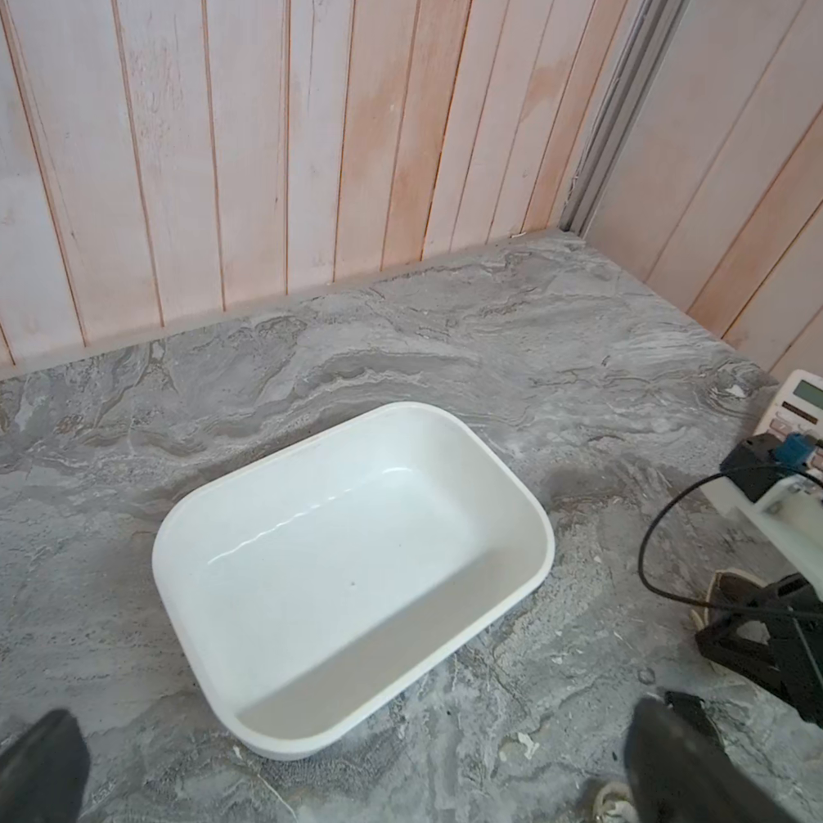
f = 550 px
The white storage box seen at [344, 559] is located 305 mm from the end effector's fingertips.
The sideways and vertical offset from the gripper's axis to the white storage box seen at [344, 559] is 7 mm left and 178 mm down.
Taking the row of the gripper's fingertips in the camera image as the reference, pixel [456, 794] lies below it.
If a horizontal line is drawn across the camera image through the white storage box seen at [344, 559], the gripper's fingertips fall below it.
